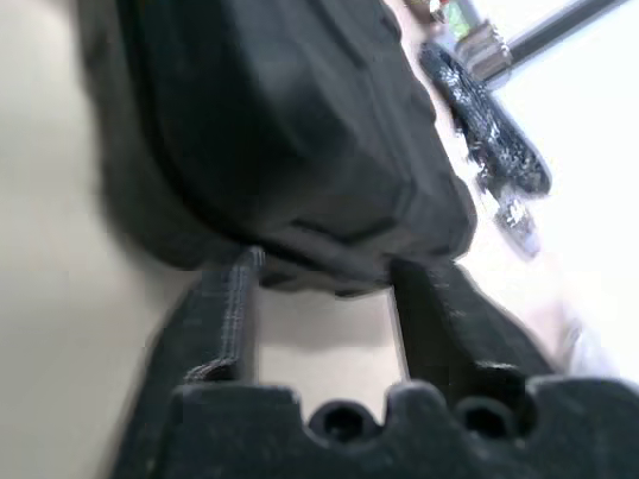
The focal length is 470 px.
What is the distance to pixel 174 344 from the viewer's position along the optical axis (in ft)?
0.237

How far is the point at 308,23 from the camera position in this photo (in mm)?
140

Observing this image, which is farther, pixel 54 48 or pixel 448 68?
pixel 448 68

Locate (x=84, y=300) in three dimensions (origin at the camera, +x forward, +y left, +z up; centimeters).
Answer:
(10.9, 5.6, -1.4)

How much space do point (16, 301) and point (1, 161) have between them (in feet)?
0.114

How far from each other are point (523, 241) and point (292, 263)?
433mm

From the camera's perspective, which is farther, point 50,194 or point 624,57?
point 624,57

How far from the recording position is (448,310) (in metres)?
0.081

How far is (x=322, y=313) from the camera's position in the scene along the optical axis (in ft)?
0.607

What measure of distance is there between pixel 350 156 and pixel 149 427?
76mm

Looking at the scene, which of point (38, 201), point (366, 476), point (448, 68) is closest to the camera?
point (366, 476)

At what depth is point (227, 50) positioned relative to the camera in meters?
0.112

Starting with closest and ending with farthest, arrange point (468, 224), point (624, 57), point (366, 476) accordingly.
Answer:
point (366, 476) → point (468, 224) → point (624, 57)

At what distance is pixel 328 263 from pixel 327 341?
4.8 cm

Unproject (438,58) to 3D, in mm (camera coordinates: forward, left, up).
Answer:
(493, -122, 184)

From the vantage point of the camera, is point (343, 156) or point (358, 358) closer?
point (343, 156)

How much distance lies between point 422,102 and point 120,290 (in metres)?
0.144

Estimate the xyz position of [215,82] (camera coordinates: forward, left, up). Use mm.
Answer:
(112, 25, 37)

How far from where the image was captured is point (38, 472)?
8.8cm

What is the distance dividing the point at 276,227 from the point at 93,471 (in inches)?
2.68

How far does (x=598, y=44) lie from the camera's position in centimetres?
79.9

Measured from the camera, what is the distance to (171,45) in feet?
0.380

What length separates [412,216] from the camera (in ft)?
0.476
